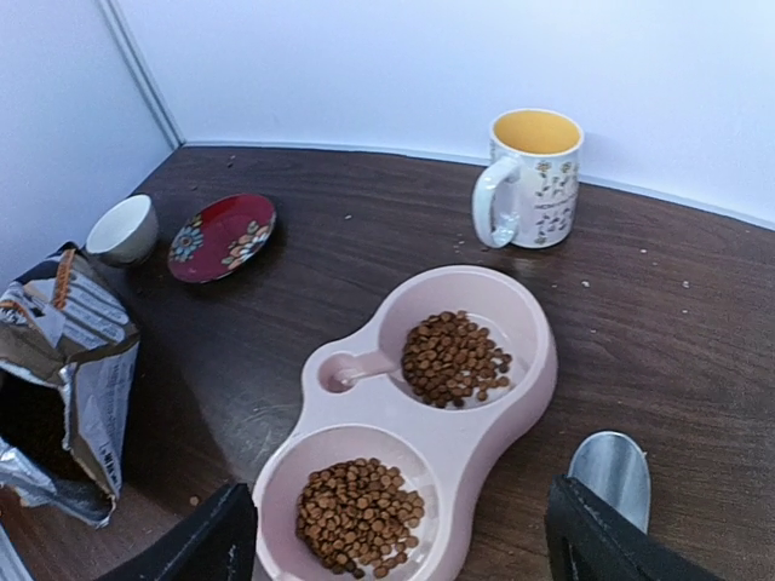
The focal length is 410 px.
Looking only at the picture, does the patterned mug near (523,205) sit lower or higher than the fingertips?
In the picture, the patterned mug near (523,205) appears higher than the fingertips.

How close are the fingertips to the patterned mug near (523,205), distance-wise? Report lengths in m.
About 0.322 metres straight-line.

